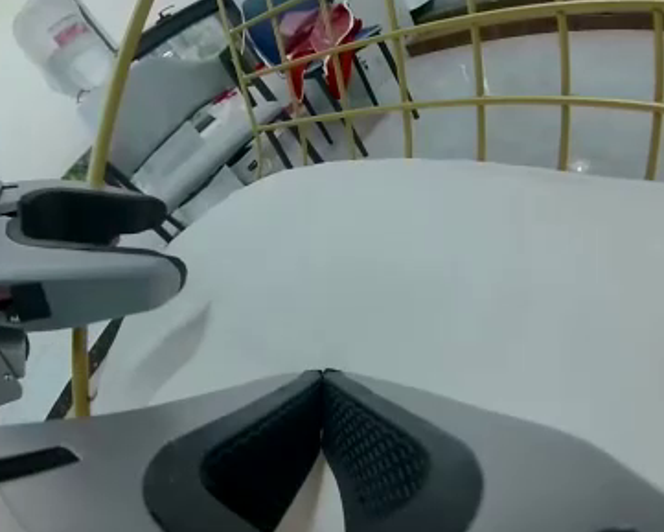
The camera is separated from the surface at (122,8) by 96.0 cm.
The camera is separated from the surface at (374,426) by 8.3 cm.
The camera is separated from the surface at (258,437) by 7.9 cm.
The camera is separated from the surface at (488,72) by 107.1 cm.
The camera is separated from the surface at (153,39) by 115.2 cm.
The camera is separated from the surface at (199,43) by 138.9 cm.
